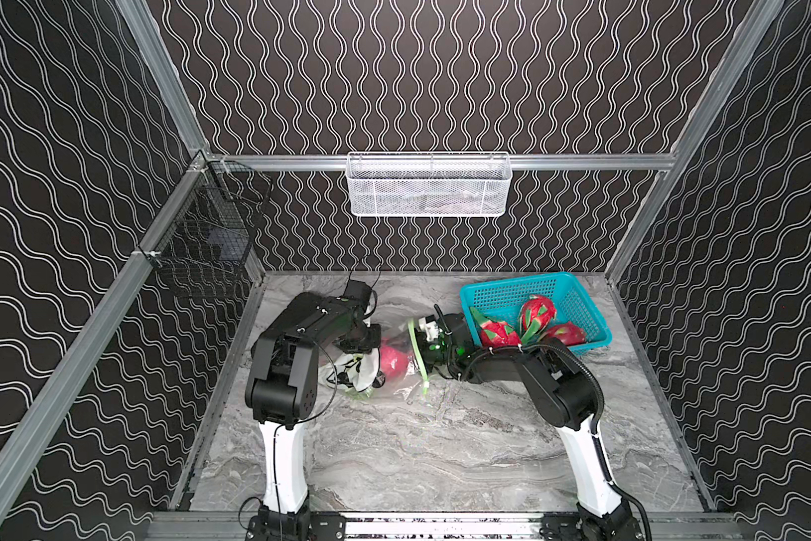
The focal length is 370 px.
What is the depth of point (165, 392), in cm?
81.9
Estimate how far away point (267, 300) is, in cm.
116.5
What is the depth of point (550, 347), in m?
0.631
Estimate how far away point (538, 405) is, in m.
0.611
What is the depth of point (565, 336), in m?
0.978
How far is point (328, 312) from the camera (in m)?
0.699
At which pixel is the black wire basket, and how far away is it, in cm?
(211, 235), 92.7 cm
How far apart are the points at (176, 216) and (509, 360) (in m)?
0.752
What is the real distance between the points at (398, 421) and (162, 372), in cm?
53.7
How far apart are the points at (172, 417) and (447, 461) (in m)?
0.631
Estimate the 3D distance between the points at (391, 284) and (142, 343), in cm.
67.4
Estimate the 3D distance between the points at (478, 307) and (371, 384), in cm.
40.0
